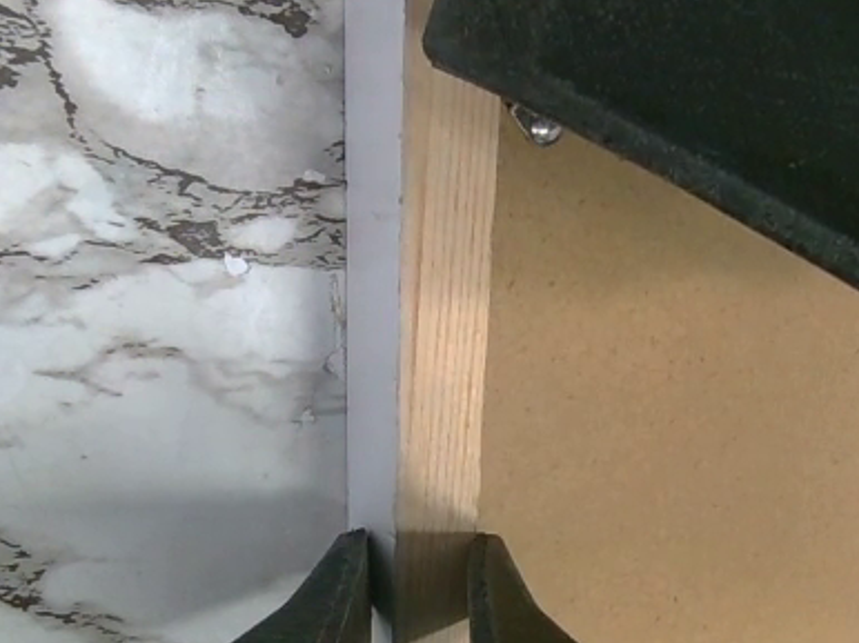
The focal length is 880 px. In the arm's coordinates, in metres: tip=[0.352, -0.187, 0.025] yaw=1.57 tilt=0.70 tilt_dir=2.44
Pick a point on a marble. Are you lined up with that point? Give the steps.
Marble: at (45, 154)
Where the gripper would land, going straight down: (422, 554)
Offset right in the picture ~ -0.048 m
Offset up in the picture ~ 0.066 m
Picture right, in the arm's axes = (cos(yaw), sin(yaw)) = (cos(1.57), sin(1.57)) = (0.001, 1.000)
Picture up, in the arm's axes = (-sin(yaw), cos(yaw)) = (-1.000, 0.001)
Move = offset right * picture right + offset up * picture up = -0.048 * (0.001, 1.000) + 0.066 * (-1.000, 0.001) = (-0.066, -0.048) m
New position = tip + move = (0.352, -0.187) + (-0.066, -0.048) = (0.286, -0.235) m
Distance to move = sqrt((-0.066)**2 + (-0.048)**2) = 0.082 m
Lined up (within 0.02 m)? 0.082 >= 0.02, so no
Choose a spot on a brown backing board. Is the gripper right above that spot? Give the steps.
Brown backing board: at (768, 495)
Where the gripper would land, going straight down: (422, 554)
Offset right in the picture ~ 0.086 m
Offset up in the picture ~ -0.008 m (as if seen from straight overhead; perspective puts the point's pixel above the landing spot)
Picture right, in the arm's axes = (cos(yaw), sin(yaw)) = (cos(1.57), sin(1.57)) = (0.001, 1.000)
Picture up, in the arm's axes = (-sin(yaw), cos(yaw)) = (-1.000, 0.001)
Move = offset right * picture right + offset up * picture up = 0.086 * (0.001, 1.000) + (-0.008) * (-1.000, 0.001) = (0.008, 0.086) m
New position = tip + move = (0.352, -0.187) + (0.008, 0.086) = (0.360, -0.101) m
Distance to move = sqrt(0.008**2 + 0.086**2) = 0.086 m
Lined up (within 0.02 m)? 0.086 >= 0.02, so no
